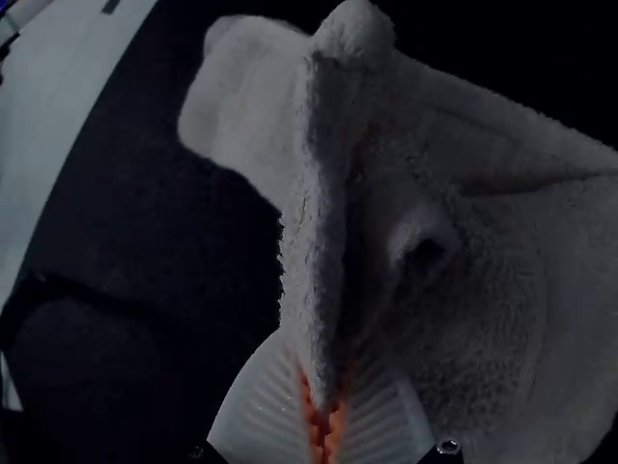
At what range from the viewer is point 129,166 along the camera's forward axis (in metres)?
0.398

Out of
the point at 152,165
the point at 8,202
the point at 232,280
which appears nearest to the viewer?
the point at 232,280

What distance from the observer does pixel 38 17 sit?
79.6cm

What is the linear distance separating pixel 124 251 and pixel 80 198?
0.354ft

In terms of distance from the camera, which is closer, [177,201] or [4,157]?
[177,201]

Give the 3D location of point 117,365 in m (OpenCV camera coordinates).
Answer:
(-0.143, 0.089, 0.350)

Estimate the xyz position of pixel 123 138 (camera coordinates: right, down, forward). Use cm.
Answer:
(-16.3, -8.7, 41.7)

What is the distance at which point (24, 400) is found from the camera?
440 mm

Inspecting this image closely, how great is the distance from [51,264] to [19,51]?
60.5cm

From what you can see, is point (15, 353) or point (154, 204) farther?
point (15, 353)

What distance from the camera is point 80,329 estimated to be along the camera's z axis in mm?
392

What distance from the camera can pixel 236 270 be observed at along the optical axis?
0.988ft

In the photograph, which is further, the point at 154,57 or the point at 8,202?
the point at 8,202

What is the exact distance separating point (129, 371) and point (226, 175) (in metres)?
0.151

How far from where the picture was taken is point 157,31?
1.439 feet

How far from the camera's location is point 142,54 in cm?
44.3

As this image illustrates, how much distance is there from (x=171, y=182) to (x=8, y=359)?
1.055 ft

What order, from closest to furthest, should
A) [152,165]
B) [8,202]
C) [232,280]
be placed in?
[232,280], [152,165], [8,202]

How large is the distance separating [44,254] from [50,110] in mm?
217

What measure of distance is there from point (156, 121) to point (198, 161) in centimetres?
7.6

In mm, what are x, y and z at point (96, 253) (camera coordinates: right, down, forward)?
(-177, 10, 399)

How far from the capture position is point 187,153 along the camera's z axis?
1.165 ft

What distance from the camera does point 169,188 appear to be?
357mm
